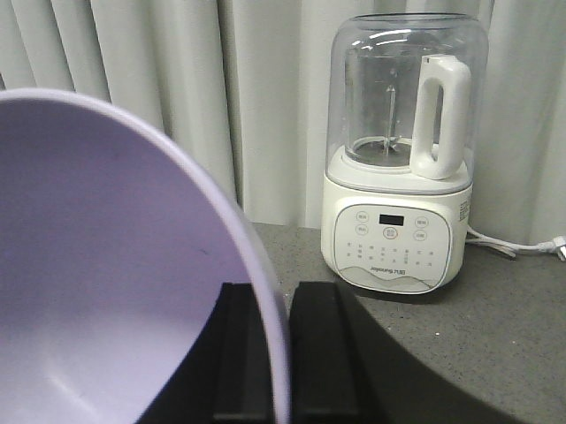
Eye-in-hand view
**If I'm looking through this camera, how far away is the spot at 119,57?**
76.7 centimeters

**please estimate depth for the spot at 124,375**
15.7 centimeters

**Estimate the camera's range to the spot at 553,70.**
63.9 centimeters

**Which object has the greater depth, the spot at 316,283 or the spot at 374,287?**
the spot at 374,287

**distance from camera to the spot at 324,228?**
62.7 centimeters

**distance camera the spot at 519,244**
72.2 centimeters

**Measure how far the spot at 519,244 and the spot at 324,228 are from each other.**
34.0 centimeters

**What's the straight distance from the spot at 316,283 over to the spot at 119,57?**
76.4 centimeters

